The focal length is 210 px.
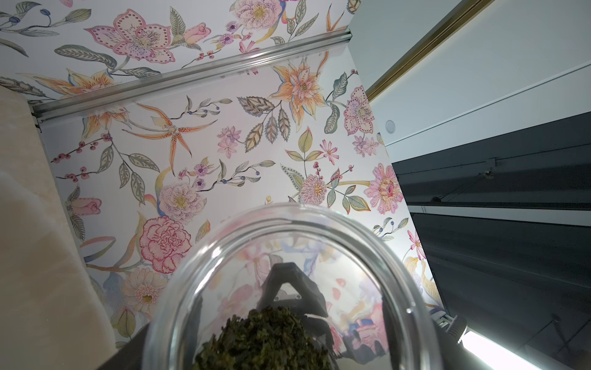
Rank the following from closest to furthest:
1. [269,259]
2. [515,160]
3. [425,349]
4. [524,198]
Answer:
[425,349]
[269,259]
[524,198]
[515,160]

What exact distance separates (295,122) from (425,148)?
1746 millimetres

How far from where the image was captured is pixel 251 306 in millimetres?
84

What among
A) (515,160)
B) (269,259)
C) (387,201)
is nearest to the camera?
(269,259)

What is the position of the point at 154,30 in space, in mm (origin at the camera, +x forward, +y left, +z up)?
(469, 312, 319)

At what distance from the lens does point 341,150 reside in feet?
2.40

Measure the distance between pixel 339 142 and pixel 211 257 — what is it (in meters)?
0.70

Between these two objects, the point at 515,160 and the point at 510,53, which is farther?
the point at 515,160

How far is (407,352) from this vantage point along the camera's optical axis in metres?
0.06

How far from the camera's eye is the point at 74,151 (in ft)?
1.85

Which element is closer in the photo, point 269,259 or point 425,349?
point 425,349

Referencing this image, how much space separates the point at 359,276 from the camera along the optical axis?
82 mm

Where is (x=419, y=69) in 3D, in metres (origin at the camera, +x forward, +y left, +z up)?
(1.671, -1.022, 0.837)

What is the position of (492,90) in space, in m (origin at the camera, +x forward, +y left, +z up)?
(1.317, -1.273, 0.534)

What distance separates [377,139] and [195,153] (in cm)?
62.5

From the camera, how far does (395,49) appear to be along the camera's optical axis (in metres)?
1.75

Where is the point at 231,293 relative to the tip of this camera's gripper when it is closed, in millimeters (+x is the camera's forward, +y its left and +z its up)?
(-13, 25, 8)

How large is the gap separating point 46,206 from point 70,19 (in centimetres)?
36.0

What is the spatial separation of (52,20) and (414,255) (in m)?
1.09

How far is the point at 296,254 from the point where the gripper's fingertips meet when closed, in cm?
2.3

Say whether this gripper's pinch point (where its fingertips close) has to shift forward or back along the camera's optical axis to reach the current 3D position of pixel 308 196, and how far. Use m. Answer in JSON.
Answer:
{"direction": "forward", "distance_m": 0.598}

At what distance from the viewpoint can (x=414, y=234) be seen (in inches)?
30.06

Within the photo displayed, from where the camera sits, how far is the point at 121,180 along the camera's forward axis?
584mm

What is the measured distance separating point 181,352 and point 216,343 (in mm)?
11

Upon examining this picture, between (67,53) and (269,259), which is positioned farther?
(67,53)

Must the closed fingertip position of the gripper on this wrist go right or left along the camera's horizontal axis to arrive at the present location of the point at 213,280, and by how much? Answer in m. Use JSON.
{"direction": "left", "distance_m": 0.030}

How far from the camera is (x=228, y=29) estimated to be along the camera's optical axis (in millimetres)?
548
